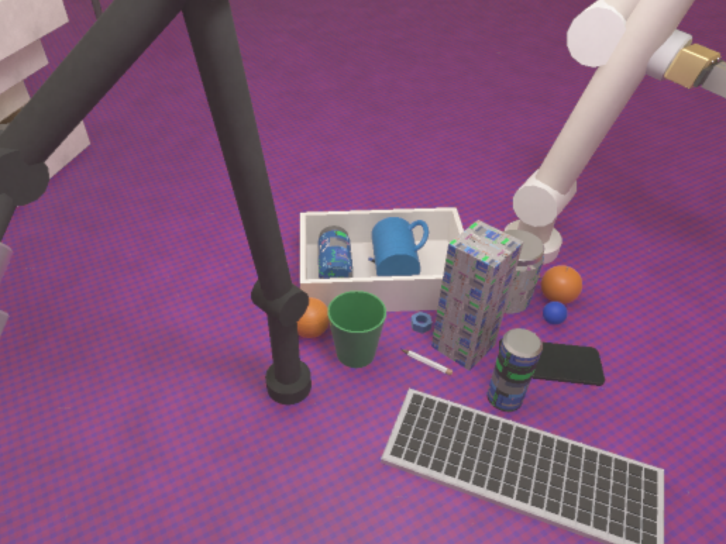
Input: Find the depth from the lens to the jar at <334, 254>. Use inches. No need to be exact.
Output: 41 inches.
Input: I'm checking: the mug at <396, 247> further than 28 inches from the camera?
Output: Yes.
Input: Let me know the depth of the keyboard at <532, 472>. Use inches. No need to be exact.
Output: 31 inches.
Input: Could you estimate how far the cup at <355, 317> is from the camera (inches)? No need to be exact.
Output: 37 inches.
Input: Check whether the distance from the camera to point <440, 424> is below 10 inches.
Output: No.
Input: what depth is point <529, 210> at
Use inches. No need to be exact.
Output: 42 inches.
